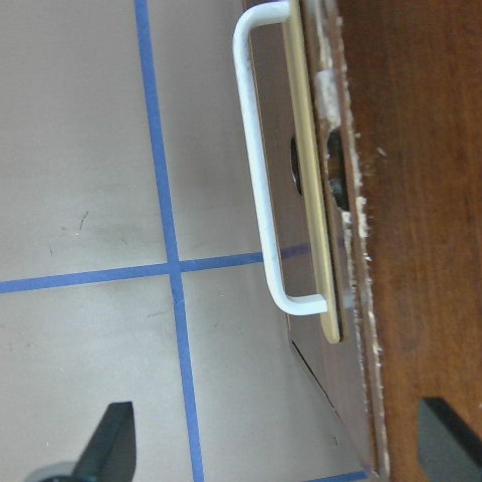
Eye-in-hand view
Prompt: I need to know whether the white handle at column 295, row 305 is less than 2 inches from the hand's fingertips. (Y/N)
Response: N.

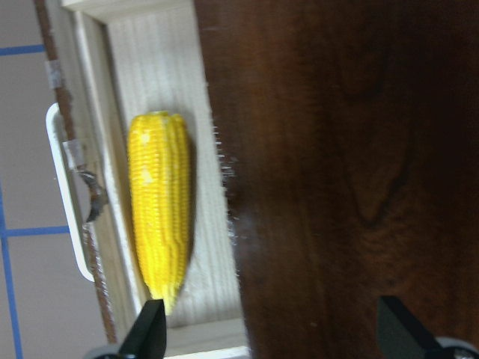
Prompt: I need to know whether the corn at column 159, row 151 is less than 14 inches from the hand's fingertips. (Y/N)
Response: Y.

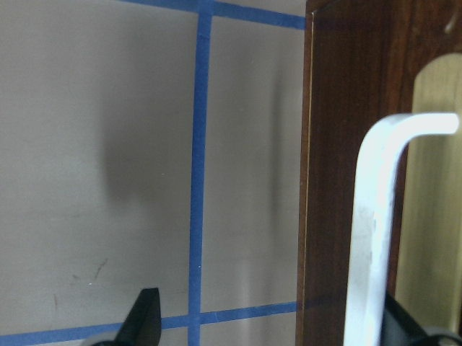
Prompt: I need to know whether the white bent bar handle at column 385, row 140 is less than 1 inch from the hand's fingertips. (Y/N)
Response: N.

